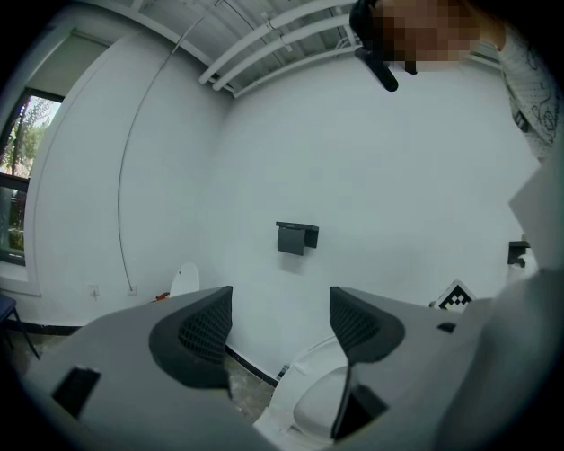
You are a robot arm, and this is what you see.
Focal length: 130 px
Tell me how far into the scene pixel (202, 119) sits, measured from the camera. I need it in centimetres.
105.5 centimetres
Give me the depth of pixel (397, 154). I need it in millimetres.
446 millimetres
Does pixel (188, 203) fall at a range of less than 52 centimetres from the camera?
no
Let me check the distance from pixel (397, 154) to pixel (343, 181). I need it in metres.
0.284 metres
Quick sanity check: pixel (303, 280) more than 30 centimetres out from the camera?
yes
